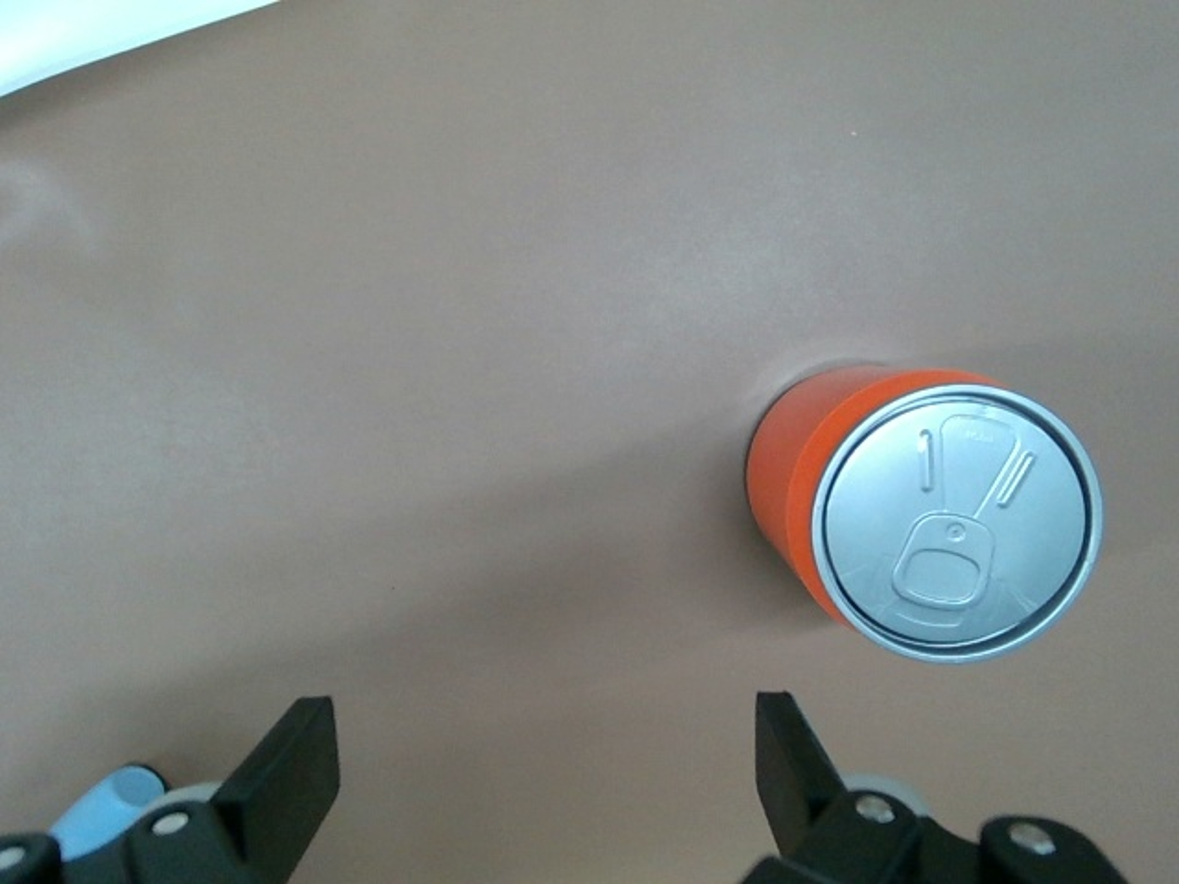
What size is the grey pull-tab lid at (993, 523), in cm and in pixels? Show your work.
True size: about 16.4 cm
Edges: (813, 523), (1100, 523)
Apparent size = 1100 - 813 = 287 px
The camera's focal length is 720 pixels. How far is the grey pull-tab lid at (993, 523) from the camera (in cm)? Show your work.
Distance from the camera = focal length * true size / apparent size = 720 * 16.4 / 287 = 41.1 cm
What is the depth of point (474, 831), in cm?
68.5
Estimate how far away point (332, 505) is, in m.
0.65
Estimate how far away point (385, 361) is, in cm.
62.9
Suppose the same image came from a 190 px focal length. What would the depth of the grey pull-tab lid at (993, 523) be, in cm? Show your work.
Distance from the camera = focal length * true size / apparent size = 190 * 16.4 / 287 = 10.9 cm
